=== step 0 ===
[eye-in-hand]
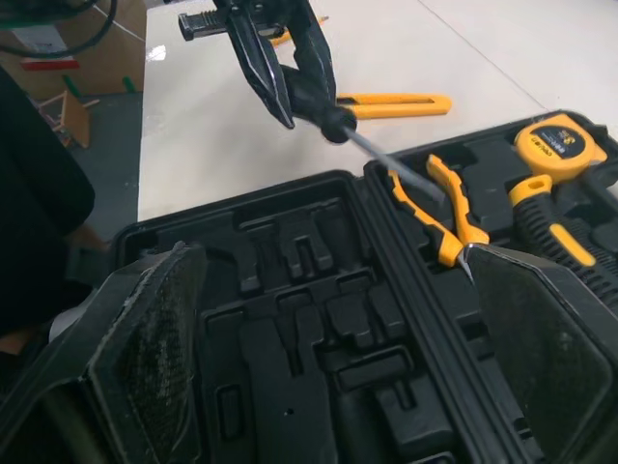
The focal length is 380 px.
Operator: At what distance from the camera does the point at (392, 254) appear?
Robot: Relative to the camera, the point at (392, 254) sits at a depth of 25.1 centimeters.
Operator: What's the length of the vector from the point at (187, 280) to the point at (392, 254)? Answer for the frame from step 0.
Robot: The actual distance between the point at (187, 280) and the point at (392, 254) is close to 18.5 centimeters.
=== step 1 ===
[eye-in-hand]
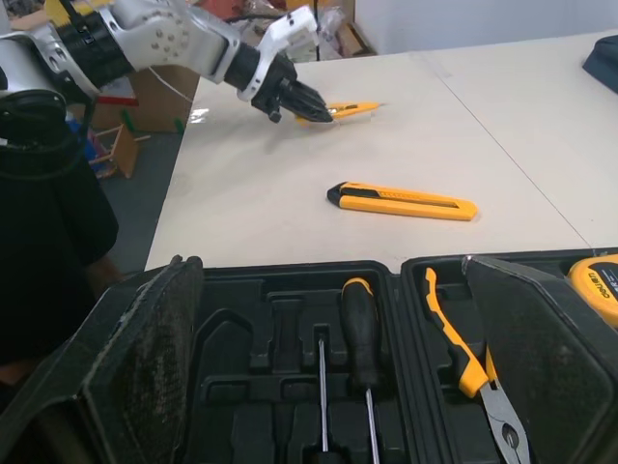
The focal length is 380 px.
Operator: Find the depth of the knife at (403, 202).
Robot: The depth of the knife at (403, 202) is 37.4 centimeters.
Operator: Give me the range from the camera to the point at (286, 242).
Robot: The depth at the point at (286, 242) is 35.7 centimeters.
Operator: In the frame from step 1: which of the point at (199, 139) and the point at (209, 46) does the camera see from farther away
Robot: Depth comparison of the point at (199, 139) and the point at (209, 46): the farther is the point at (199, 139).
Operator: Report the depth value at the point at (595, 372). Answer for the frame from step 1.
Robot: The point at (595, 372) appears at a camera distance of 5.7 centimeters.
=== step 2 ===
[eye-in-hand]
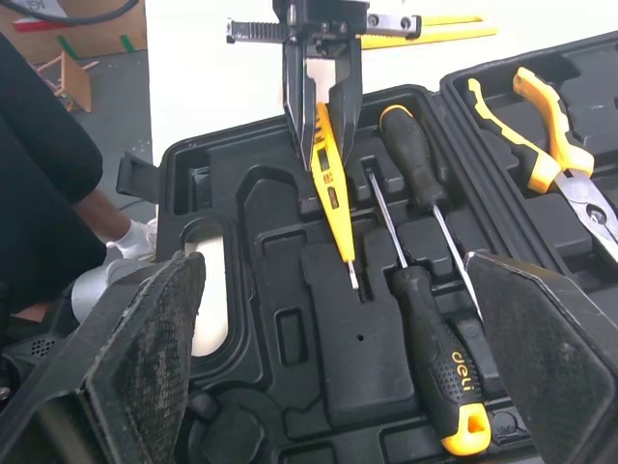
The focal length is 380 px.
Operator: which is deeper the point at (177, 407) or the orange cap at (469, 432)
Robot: Comparing the orange cap at (469, 432) and the point at (177, 407), the more distant object is the orange cap at (469, 432).
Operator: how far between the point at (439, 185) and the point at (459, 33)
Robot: The straight-line distance between the point at (439, 185) and the point at (459, 33) is 19.4 centimeters.
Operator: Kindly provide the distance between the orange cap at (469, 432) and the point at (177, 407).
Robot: As the crow flies, the orange cap at (469, 432) to the point at (177, 407) is 13.3 centimeters.
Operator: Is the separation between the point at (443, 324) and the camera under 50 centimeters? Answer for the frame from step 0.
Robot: Yep.
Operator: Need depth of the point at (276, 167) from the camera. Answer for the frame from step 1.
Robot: Looking through the camera, the point at (276, 167) is about 44.3 centimeters away.
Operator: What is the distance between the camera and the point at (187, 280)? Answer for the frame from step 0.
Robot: The estimated depth of the point at (187, 280) from the camera is 8.6 centimeters.
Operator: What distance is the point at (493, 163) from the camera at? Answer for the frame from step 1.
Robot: Seen from the camera, the point at (493, 163) lies at a depth of 43.0 centimeters.
